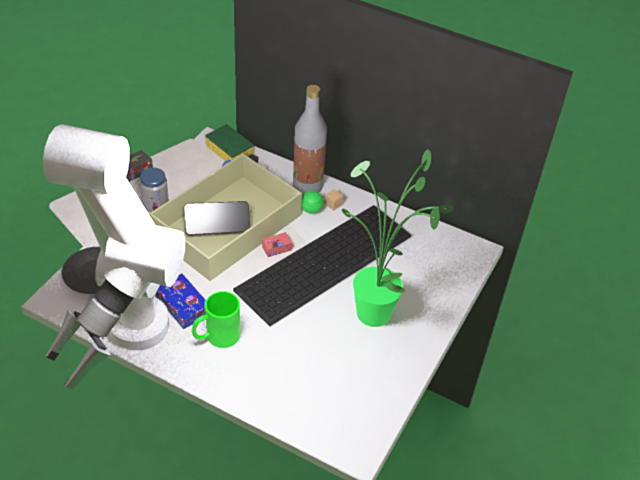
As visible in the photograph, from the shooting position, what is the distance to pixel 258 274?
6.668 ft

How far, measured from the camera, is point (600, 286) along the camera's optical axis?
10.836ft

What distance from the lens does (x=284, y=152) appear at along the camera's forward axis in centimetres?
256.4

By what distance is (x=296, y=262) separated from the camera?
206.0 cm

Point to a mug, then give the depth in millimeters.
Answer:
[217,326], 1851 millimeters

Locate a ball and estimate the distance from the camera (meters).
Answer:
(312,202), 2.157 meters

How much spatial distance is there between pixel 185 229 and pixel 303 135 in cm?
35.2

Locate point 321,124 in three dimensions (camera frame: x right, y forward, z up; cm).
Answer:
(0.4, 210.6, 27.1)

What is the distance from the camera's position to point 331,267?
205.4 centimetres

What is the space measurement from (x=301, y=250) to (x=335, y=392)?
385 mm

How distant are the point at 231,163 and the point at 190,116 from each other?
1.729m

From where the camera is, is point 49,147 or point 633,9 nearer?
point 49,147

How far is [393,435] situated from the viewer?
1779 mm

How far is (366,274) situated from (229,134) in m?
0.622

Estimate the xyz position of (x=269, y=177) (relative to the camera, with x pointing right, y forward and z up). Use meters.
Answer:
(-0.123, 2.188, 0.152)

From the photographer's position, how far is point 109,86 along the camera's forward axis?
3.975 metres

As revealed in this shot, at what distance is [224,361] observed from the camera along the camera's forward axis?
188.1 cm

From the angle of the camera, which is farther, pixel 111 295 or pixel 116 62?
pixel 116 62
